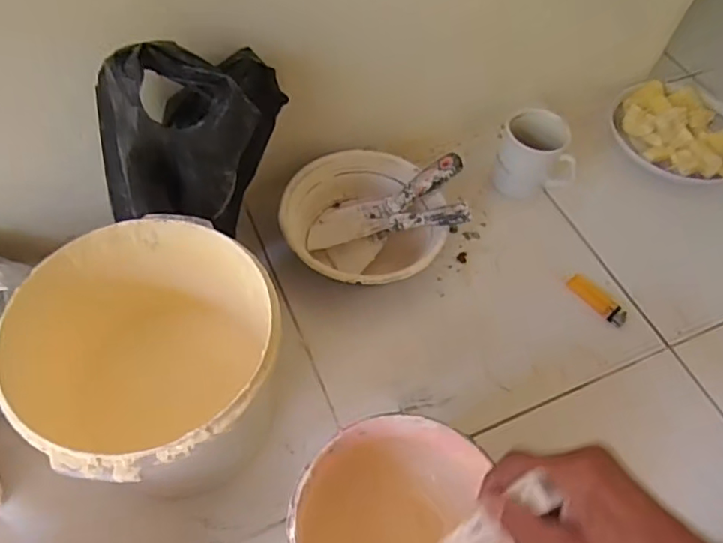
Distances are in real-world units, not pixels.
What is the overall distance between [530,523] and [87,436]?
1.286 feet

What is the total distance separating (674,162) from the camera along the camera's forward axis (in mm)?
829

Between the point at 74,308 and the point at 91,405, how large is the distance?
93 mm

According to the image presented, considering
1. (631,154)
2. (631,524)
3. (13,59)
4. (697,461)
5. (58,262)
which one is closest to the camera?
(631,524)

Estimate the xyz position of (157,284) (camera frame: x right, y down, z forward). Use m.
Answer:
(-0.193, 0.012, 0.538)

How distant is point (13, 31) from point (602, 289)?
0.822 metres

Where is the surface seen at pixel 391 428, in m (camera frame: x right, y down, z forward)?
(0.025, 0.127, 0.459)

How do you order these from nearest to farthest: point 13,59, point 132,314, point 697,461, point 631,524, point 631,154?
1. point 631,524
2. point 132,314
3. point 697,461
4. point 13,59
5. point 631,154

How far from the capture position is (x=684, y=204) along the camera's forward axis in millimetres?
825

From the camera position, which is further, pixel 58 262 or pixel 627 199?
pixel 627 199

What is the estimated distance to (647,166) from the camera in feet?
2.696

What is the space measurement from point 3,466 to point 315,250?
0.394 metres

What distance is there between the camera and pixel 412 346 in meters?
0.667

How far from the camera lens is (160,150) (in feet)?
1.659

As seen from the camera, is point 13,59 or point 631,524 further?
point 13,59

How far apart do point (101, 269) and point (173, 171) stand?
4.35 inches

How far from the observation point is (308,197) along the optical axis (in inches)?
28.92

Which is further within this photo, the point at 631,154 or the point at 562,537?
the point at 631,154

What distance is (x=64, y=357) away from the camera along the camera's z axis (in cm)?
49.1

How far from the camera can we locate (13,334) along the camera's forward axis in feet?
1.481

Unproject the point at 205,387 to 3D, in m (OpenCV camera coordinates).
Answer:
(-0.161, 0.120, 0.586)

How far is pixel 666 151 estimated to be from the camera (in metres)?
0.839

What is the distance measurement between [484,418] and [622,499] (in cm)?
31.1
